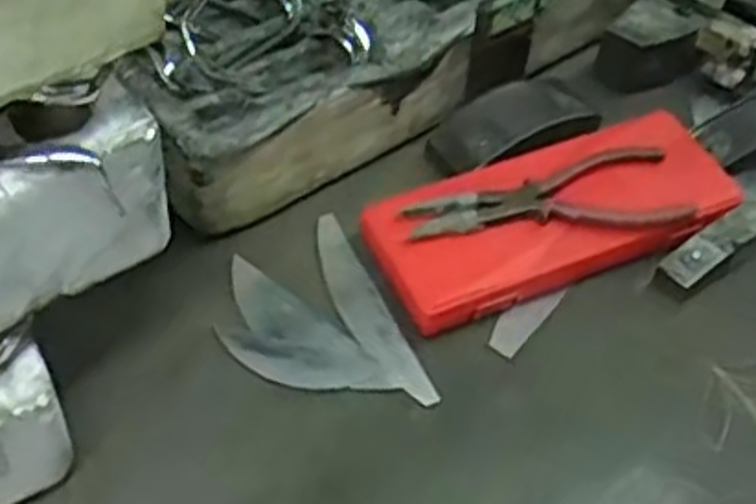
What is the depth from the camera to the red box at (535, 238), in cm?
69.8
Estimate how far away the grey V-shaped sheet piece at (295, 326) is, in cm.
64.6
